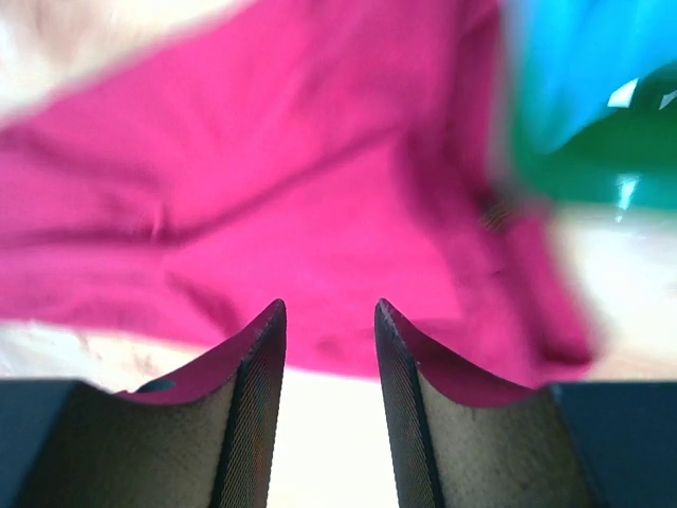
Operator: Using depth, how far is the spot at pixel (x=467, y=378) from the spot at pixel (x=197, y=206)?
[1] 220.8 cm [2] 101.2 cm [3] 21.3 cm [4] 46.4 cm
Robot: [3] 21.3 cm
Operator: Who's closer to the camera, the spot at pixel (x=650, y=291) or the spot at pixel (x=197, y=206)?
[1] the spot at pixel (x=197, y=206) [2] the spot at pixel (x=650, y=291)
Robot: [2] the spot at pixel (x=650, y=291)
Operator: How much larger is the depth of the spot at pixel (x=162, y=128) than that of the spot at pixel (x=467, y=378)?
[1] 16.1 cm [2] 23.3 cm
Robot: [1] 16.1 cm
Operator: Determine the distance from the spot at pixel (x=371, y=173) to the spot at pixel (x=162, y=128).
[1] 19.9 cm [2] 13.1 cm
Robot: [2] 13.1 cm
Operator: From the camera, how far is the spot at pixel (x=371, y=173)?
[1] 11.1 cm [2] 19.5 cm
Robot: [2] 19.5 cm
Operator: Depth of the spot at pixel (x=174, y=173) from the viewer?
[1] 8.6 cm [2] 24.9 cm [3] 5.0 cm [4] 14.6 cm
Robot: [2] 24.9 cm
